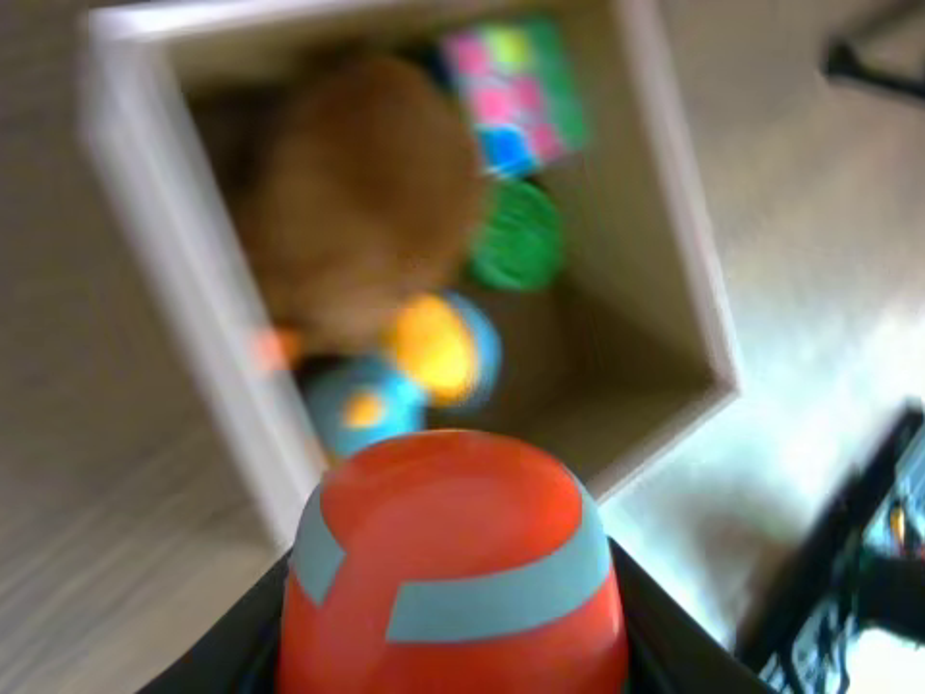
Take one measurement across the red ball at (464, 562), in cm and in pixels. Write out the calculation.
True size ~ 3.7 cm
Opposite edges: (291, 562), (609, 562)
Size in pixels = 609 - 291 = 318 px
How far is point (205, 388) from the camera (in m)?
0.253
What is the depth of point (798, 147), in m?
0.464
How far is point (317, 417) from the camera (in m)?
0.236
